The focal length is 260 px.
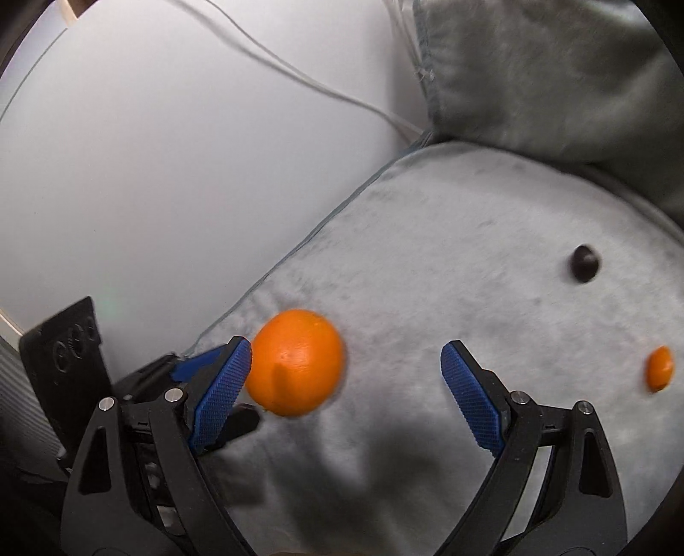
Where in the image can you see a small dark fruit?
(585,263)

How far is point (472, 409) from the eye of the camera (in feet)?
0.25

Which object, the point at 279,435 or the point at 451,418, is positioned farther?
the point at 279,435

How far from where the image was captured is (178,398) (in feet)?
0.21

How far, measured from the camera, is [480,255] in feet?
0.60

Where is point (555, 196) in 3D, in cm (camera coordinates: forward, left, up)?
(17.5, -19.3, 6.7)

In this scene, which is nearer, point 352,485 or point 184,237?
point 352,485

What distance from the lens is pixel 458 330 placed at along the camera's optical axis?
0.524 feet

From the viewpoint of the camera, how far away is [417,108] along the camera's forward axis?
11.64 inches

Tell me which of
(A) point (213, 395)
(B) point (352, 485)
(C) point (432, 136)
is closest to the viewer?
(A) point (213, 395)

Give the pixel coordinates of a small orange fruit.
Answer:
(658, 367)

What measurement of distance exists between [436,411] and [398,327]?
0.07 metres

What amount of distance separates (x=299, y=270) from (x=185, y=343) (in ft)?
0.58

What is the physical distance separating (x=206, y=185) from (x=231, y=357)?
0.19 meters

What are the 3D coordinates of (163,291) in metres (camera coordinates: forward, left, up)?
(0.237, 0.195, -0.023)

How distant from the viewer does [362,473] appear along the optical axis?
12.5 centimetres

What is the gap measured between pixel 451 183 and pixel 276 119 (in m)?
0.19

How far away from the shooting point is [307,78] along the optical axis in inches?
8.47

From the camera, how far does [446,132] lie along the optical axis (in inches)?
10.37
